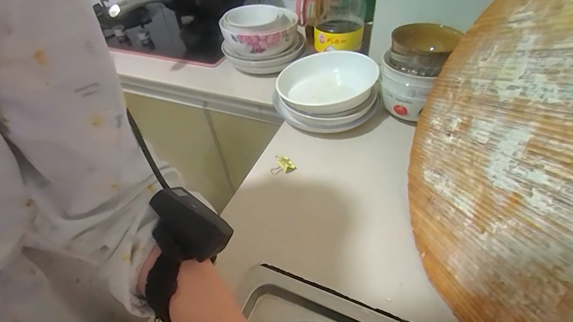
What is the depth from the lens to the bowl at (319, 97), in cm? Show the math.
Edge pixels: (272, 94), (378, 94)
Actual size across the line of sight ≈ 22.6 cm
Size in the image = 378 - 272 = 106 px
Focal length ≈ 300 px
Distance = focal length · actual size / size in the image = 300 · 22.6 / 106 = 64.0 cm
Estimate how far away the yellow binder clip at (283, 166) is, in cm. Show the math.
Edge pixels: (271, 169), (296, 169)
Actual size across the line of sight ≈ 4.6 cm
Size in the image = 296 - 271 = 25 px
Distance = focal length · actual size / size in the image = 300 · 4.6 / 25 = 55.2 cm
